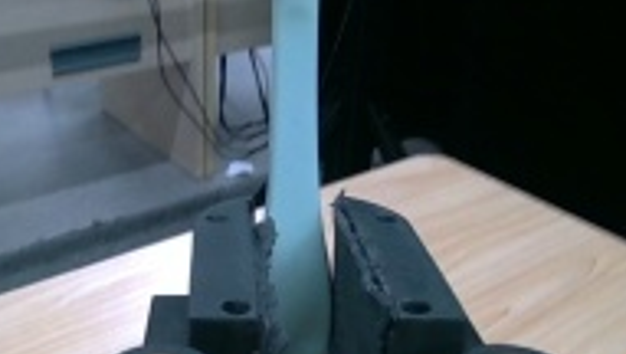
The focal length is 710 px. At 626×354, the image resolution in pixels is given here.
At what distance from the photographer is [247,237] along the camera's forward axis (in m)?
0.10

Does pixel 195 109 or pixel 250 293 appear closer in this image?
pixel 250 293

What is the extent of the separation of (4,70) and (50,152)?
1.702 ft

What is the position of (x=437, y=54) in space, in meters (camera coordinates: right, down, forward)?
(0.261, -0.261, 1.592)

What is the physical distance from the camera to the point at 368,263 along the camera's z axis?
90 mm

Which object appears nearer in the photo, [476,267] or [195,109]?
[476,267]

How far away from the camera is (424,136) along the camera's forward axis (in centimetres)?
163.9

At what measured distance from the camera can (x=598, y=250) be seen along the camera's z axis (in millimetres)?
517

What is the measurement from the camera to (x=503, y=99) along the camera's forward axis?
4.832 ft

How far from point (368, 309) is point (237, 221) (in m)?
0.03

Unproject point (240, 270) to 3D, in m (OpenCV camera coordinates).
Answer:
(-0.009, 0.012, 0.087)

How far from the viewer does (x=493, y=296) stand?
18.07 inches

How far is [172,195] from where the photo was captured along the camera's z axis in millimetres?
1715

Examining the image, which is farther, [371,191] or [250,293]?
[371,191]

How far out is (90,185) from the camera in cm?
171.8

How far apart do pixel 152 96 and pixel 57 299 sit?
1.52 m

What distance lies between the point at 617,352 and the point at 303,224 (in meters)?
0.38
